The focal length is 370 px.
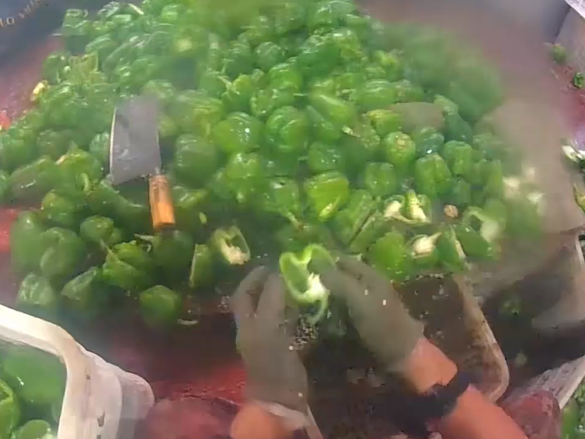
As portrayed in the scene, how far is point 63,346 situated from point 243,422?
159mm

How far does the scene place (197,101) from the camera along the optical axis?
1.963ft

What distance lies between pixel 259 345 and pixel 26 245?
1.296ft

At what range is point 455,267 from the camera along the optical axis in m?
0.593

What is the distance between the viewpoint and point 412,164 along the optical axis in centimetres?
65.0

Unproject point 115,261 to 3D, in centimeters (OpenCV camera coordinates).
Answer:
(-24.2, 6.2, 47.4)

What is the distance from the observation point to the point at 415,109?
72.4cm

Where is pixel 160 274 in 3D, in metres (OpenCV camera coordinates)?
(-0.187, 0.081, 0.507)

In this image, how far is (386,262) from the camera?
547 mm

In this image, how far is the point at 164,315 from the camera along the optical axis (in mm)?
490

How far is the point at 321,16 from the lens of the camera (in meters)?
0.775

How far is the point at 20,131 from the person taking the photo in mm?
535

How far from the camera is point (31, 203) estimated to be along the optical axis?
55.9cm

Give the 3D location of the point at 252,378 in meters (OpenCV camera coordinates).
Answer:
(-0.031, 0.143, 0.312)

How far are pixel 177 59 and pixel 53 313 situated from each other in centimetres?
57.3
